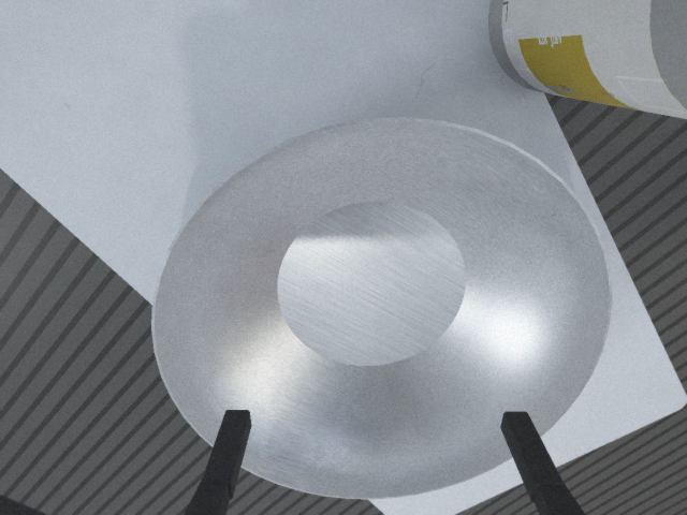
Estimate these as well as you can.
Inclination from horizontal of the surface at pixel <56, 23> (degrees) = 0
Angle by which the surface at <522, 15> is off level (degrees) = 90
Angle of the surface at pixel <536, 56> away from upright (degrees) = 0
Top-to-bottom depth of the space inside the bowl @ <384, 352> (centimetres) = 5.0
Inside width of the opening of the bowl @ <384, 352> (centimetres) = 18.6
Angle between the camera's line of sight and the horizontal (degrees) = 64
